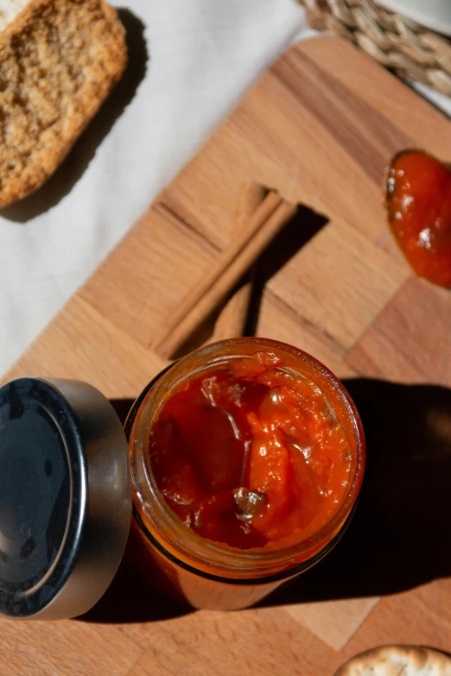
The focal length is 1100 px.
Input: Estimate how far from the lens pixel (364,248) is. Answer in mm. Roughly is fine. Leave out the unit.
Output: 387
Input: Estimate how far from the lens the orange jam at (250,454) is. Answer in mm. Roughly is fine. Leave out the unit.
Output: 327
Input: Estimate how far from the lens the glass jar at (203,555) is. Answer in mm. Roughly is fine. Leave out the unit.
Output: 303
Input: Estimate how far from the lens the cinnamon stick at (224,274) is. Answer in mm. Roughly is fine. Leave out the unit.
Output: 370
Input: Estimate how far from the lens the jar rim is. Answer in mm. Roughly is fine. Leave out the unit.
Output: 302
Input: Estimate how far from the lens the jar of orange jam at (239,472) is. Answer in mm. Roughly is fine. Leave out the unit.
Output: 327
